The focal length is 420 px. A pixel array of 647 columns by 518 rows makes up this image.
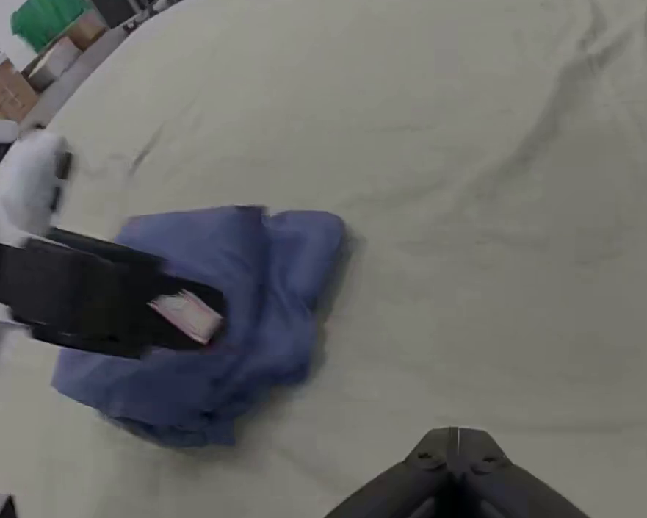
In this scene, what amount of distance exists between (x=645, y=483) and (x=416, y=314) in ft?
0.546

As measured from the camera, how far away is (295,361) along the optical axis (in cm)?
26.1

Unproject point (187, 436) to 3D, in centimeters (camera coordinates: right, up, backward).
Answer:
(-10.1, -11.9, -27.2)

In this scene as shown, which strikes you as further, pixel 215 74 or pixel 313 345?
pixel 215 74

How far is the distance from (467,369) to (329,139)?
0.871ft

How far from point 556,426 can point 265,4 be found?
941 millimetres

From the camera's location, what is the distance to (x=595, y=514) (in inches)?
5.78

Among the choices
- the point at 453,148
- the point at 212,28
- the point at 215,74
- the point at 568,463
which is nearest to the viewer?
the point at 568,463

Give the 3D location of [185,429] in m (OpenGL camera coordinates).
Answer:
(-0.100, -0.112, -0.268)

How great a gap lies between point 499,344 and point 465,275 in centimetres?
5.3

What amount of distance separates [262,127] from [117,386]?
31.8 cm

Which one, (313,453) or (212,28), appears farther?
(212,28)

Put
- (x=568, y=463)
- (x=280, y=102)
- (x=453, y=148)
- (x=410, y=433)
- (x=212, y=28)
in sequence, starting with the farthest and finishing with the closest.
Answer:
(x=212, y=28) > (x=280, y=102) > (x=453, y=148) > (x=410, y=433) > (x=568, y=463)

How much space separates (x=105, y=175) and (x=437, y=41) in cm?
52.9

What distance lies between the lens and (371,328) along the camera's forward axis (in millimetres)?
264

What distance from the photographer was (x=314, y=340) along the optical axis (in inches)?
10.84

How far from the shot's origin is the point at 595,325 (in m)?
0.197

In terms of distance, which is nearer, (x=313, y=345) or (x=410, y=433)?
(x=410, y=433)

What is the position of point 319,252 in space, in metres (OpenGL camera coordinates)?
(-0.003, 0.005, -0.292)

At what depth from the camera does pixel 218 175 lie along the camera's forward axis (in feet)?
1.486

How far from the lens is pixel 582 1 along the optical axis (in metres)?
0.385

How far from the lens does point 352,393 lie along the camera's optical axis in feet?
0.807

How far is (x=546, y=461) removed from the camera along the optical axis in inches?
6.84
